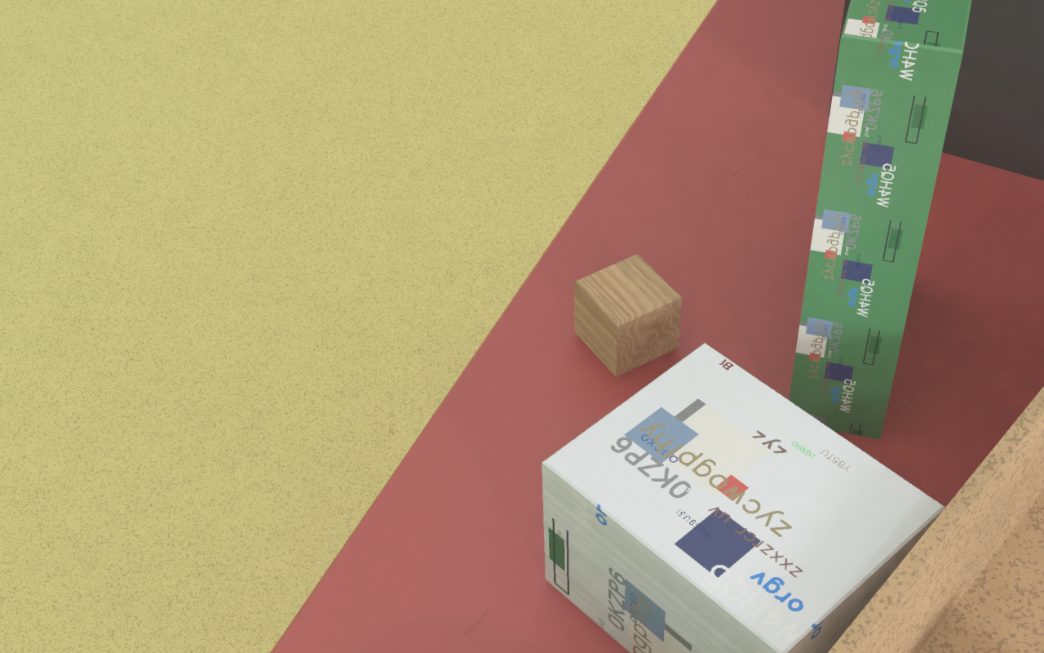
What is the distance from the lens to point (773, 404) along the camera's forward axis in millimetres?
499

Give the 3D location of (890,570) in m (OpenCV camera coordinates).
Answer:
(0.115, 0.076, 0.460)

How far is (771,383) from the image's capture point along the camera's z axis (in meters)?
0.597

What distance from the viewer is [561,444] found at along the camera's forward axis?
0.577 metres

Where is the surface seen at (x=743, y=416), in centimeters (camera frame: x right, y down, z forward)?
(7.4, 3.0, 49.6)

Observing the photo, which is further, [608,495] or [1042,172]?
[1042,172]

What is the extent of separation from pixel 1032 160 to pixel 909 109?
9.42 inches

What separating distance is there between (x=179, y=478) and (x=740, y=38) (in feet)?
2.636

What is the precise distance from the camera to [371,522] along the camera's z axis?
1.811 feet

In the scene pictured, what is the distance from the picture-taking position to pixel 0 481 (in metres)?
1.384

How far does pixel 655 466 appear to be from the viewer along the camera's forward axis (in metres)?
0.481

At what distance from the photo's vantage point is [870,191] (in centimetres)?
49.3

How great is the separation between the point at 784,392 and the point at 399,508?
0.162 metres

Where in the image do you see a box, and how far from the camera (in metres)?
(723, 518), 0.465 metres

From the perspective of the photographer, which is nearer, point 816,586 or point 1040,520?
point 816,586

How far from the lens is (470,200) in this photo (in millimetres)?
1657

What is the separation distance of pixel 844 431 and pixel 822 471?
0.333ft
